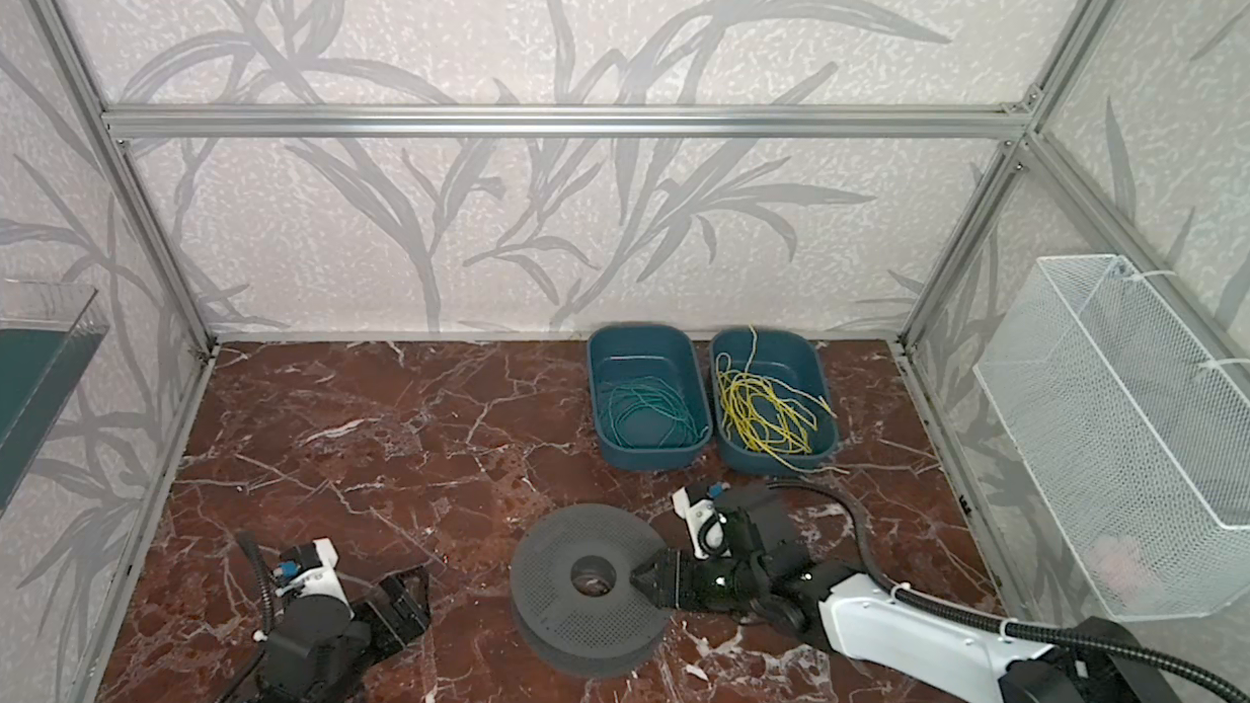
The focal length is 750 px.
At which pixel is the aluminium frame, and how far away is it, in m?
(179, 281), 1.157 m
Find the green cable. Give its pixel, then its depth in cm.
(640, 421), 113.9 cm
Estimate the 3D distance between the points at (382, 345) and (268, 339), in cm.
19.3
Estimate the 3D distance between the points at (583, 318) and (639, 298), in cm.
9.9
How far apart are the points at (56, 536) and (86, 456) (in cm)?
11.1
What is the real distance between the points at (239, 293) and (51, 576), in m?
0.507
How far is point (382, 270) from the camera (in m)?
1.178
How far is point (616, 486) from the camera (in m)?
1.057
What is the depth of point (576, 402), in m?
1.158
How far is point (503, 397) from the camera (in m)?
1.160
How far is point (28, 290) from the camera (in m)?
0.879
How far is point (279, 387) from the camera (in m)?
1.177
